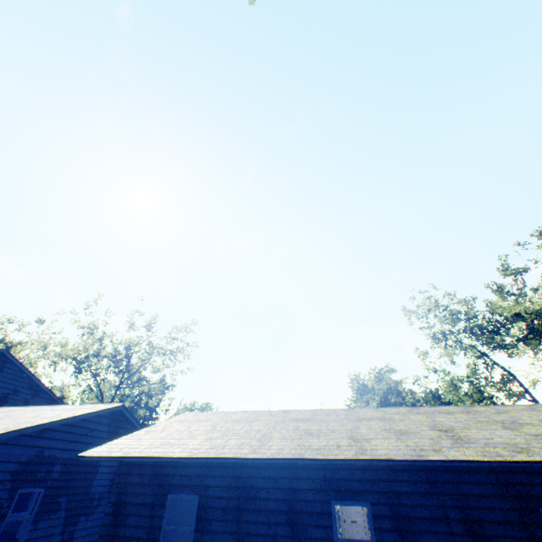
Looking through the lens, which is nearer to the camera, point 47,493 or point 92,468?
point 47,493

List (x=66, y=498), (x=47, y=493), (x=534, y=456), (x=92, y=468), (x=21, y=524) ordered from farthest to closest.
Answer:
1. (x=21, y=524)
2. (x=92, y=468)
3. (x=66, y=498)
4. (x=47, y=493)
5. (x=534, y=456)

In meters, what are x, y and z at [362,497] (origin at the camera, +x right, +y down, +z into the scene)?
(2.50, 6.23, 7.45)

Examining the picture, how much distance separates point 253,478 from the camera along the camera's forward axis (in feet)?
27.1

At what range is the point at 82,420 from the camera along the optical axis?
11758 mm

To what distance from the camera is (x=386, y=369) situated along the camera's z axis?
73750mm

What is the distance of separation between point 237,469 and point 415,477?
5.15 m

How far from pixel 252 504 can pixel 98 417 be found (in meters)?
8.78

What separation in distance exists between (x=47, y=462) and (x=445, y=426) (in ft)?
47.6

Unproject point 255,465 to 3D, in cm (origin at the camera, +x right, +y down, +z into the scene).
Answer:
(-49, 606, 845)

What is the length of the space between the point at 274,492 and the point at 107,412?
884 centimetres

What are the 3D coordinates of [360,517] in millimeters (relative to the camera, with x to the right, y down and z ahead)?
(5066, 13999, 15367)

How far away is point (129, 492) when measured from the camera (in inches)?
346

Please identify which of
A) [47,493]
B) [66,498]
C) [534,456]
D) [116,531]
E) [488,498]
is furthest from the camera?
[66,498]

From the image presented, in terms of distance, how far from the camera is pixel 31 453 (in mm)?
9703

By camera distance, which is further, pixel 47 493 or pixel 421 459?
pixel 47 493

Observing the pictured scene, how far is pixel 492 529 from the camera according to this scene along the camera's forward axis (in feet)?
21.6

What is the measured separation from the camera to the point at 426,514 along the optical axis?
22.9 feet

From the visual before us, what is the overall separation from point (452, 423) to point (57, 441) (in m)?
14.9

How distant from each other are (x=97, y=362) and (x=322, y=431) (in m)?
43.1

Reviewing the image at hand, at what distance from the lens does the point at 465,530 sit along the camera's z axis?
6.68m

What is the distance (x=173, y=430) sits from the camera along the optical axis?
10.9 m
